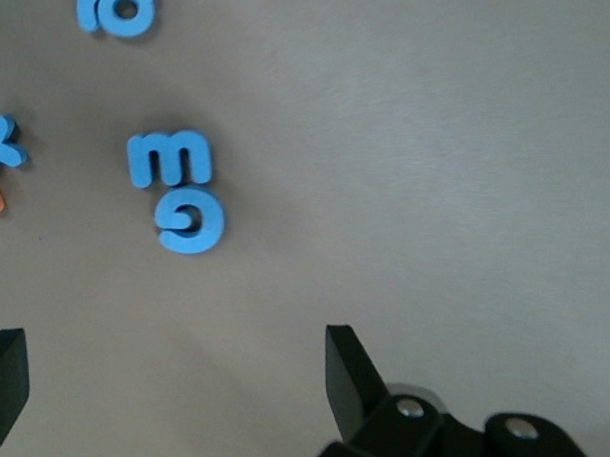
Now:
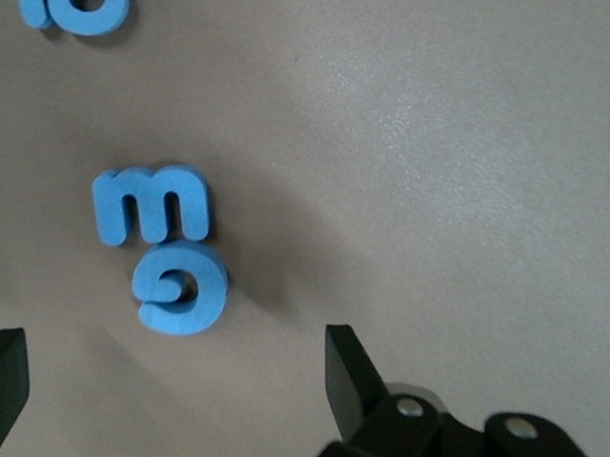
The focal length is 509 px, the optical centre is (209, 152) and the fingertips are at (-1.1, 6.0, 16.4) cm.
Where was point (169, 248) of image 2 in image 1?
[182, 189]
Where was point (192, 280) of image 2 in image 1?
[198, 213]
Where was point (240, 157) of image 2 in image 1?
[233, 124]
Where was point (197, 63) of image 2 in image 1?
[202, 56]
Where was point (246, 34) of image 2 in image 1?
[237, 36]
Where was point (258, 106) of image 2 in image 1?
[246, 87]
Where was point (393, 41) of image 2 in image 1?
[340, 41]
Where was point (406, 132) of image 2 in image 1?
[351, 105]
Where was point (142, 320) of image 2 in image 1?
[161, 242]
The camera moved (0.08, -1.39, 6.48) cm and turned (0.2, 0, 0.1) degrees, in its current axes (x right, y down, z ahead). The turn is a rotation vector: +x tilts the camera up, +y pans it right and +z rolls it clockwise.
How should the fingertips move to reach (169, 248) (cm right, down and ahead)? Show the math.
Same point in image 1: (182, 189)
Lens distortion: small
With the camera's turn undone = (182, 189) rotated by (-0.2, 0, -0.1) degrees = (182, 191)
Parallax in y = 191 - 248 = -57 px
Pixels from centre = 191 - 152 = 39 px
Depth = (focal length * move down - pixels from centre * move ahead) / parallax = (509 * (-1.39) - 39 * 6.48) / (-57) = (-707.51 - 252.72) / (-57) = -960.23 / (-57) = 16.8 cm
Right of the camera = (x - centre x) * depth / focal length = (169 - 209) * 16.8 / 509 = -1.3 cm
Down from the camera = (y - centre y) * depth / focal length = (248 - 152) * 16.8 / 509 = 3.2 cm
Offset = (right, down, depth) - fingertips = (-1.3, 3.2, 16.8) - (-1.1, 6.0, 16.4) = (-0.2, -2.8, 0.4) cm
Is that point where the fingertips would close? no
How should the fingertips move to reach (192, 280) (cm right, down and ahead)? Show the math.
Same point in image 1: (198, 213)
Lens distortion: small
With the camera's turn undone = (198, 213) rotated by (-0.2, 0, -0.1) degrees = (198, 215)
Parallax in y = 215 - 280 = -65 px
Pixels from centre = 215 - 152 = 63 px
Depth = (focal length * move down - pixels from centre * move ahead) / parallax = (509 * (-1.39) - 63 * 6.48) / (-65) = (-707.51 - 408.24) / (-65) = -1115.75 / (-65) = 17.2 cm
Right of the camera = (x - centre x) * depth / focal length = (192 - 209) * 17.2 / 509 = -0.6 cm
Down from the camera = (y - centre y) * depth / focal length = (280 - 152) * 17.2 / 509 = 4.3 cm
Offset = (right, down, depth) - fingertips = (-0.6, 4.3, 17.2) - (-1.1, 6.0, 16.4) = (0.5, -1.7, 0.8) cm
Is that point where the fingertips would close? maybe
